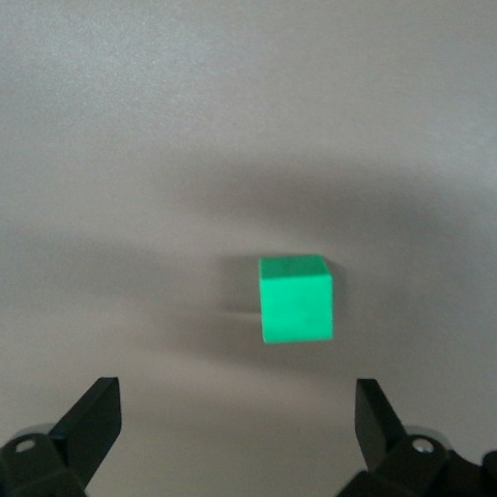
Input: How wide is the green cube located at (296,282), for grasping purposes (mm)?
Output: 33
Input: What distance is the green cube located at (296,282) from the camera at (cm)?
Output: 18
